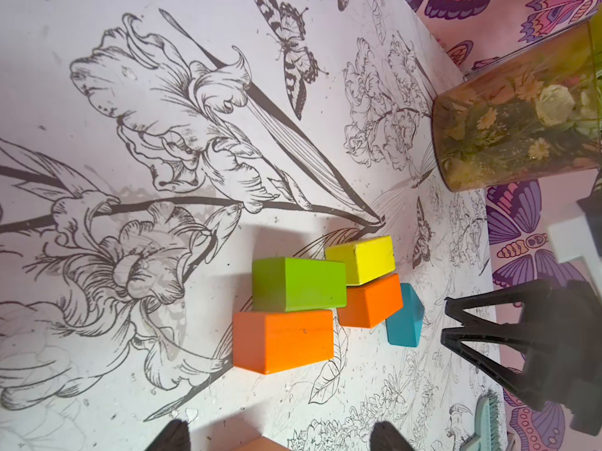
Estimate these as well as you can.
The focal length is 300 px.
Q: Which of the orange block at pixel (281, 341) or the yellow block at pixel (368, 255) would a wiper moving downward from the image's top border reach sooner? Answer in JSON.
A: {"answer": "the yellow block"}
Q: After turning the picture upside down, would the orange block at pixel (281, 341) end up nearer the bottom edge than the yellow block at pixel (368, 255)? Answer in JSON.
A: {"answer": "no"}
